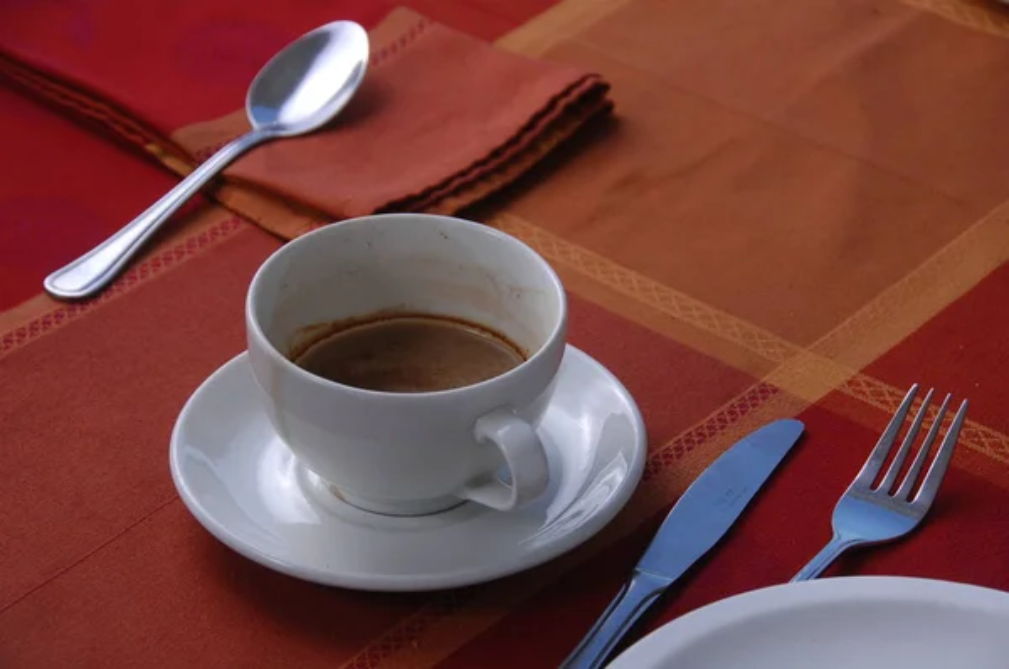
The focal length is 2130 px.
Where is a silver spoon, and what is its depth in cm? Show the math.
Position in the image: (269, 115)
Edges: (54, 296), (364, 31)
Apparent size = √((364 - 54)² + (296 - 31)²) = 408 px
Physical size ≈ 16.4 cm
Depth = focal length × physical size / apparent size = 2130 × 16.4 / 408 = 85.6 cm
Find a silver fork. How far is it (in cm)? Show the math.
Position in the image: (882, 500)
Edges: (792, 582), (964, 400)
Apparent size = √((964 - 792)² + (582 - 400)²) = 250 px
Physical size ≈ 7.6 cm
Depth = focal length × physical size / apparent size = 2130 × 7.6 / 250 = 64.8 cm
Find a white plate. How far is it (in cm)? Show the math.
Position in the image: (389, 545)
Edges: (180, 495), (634, 484)
Apparent size = √((634 - 180)² + (495 - 484)²) = 454 px
Physical size ≈ 13.5 cm
Depth = focal length × physical size / apparent size = 2130 × 13.5 / 454 = 63.3 cm
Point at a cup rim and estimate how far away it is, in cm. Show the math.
Position in the image: (384, 392)
Edges: (246, 308), (565, 308)
Apparent size = 565 - 246 = 319 px
Physical size ≈ 9.4 cm
Depth = focal length × physical size / apparent size = 2130 × 9.4 / 319 = 62.8 cm
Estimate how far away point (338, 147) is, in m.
0.832
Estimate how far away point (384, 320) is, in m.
0.678
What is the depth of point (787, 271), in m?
0.777
